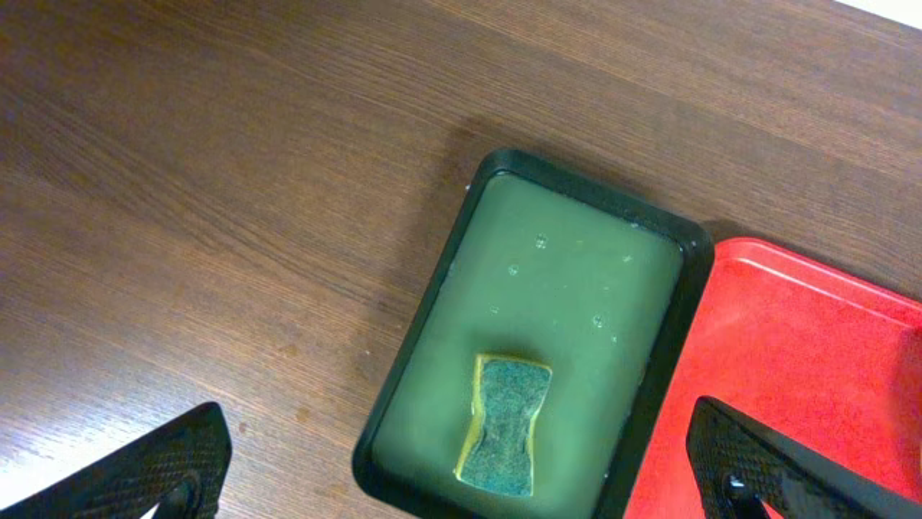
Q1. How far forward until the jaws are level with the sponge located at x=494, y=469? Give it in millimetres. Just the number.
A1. 160

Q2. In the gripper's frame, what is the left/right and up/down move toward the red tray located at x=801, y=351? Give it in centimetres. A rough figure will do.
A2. 27 to the right, then 16 down

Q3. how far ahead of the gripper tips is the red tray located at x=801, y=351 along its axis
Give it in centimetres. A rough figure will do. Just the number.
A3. 23

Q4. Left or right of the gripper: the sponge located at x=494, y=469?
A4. right

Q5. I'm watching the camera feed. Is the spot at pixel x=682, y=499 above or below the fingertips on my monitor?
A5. below

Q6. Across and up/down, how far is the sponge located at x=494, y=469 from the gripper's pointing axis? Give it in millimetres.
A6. 24 to the right, then 205 down

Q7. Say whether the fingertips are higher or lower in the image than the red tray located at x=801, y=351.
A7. lower

